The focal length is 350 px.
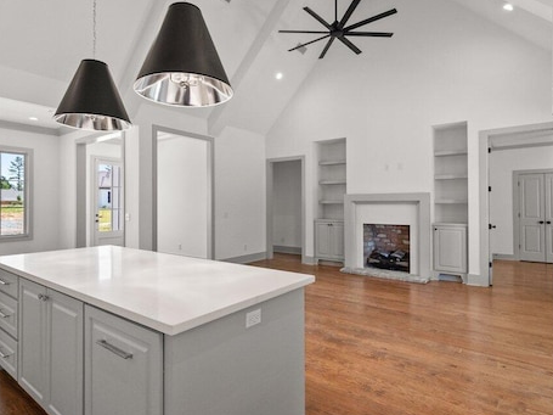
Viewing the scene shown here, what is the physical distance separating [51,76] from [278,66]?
3712mm

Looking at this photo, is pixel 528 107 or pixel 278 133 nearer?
pixel 528 107

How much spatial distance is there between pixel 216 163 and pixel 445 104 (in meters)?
4.01

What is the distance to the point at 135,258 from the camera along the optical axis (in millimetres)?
2542

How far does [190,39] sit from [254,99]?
5242mm

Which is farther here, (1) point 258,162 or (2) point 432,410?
(1) point 258,162

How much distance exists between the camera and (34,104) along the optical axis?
4.63 m

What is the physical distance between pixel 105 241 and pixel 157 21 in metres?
4.91

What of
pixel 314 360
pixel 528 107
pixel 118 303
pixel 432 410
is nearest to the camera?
pixel 118 303

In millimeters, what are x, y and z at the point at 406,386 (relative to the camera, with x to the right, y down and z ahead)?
(882, 1226, 2501)

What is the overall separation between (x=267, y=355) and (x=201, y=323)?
0.54 metres

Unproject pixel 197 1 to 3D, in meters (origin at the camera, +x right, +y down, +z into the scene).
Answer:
(-1.09, -2.79, 4.65)

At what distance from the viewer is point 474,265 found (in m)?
5.51

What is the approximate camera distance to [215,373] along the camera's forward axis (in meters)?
1.41

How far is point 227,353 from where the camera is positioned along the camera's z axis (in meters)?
1.46

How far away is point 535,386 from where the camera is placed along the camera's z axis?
256cm

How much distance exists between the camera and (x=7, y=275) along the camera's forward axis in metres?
2.22

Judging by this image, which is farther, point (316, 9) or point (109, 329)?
point (316, 9)

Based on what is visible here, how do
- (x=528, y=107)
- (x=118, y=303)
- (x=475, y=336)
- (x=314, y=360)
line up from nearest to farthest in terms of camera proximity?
1. (x=118, y=303)
2. (x=314, y=360)
3. (x=475, y=336)
4. (x=528, y=107)

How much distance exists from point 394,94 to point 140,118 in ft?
13.9

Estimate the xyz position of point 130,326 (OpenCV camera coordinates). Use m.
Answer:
(-0.57, 0.46, 1.33)

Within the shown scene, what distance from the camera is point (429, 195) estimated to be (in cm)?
583

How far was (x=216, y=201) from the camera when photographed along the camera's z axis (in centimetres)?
672
